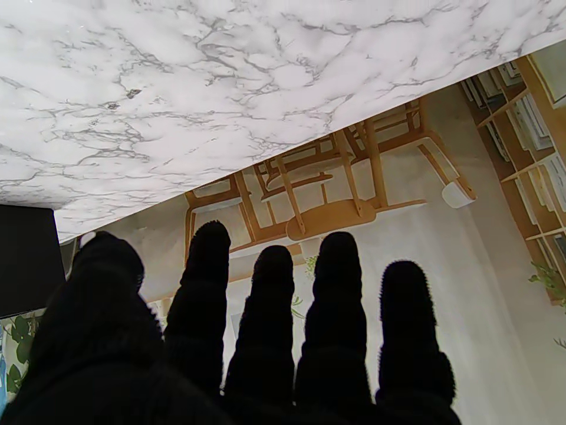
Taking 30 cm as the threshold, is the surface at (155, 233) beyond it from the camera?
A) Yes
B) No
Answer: A) Yes
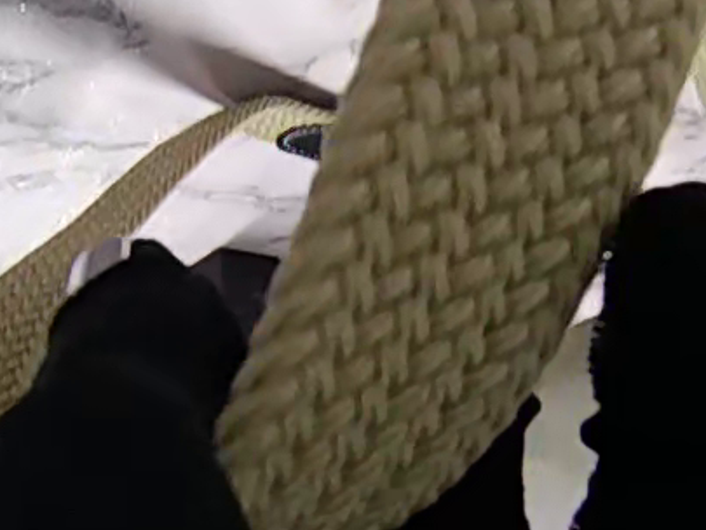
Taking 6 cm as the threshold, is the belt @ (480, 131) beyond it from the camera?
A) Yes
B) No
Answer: A) Yes
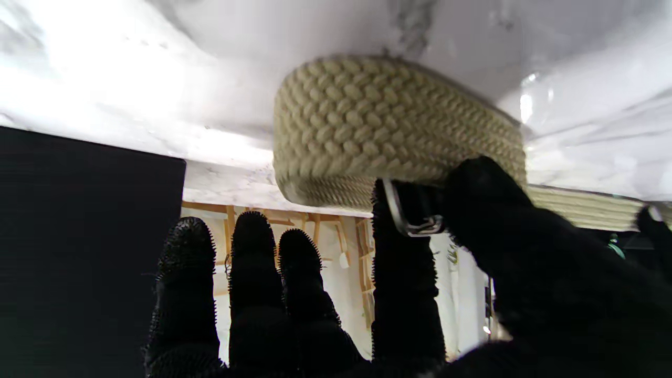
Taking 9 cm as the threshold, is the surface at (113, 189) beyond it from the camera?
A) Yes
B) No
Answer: A) Yes
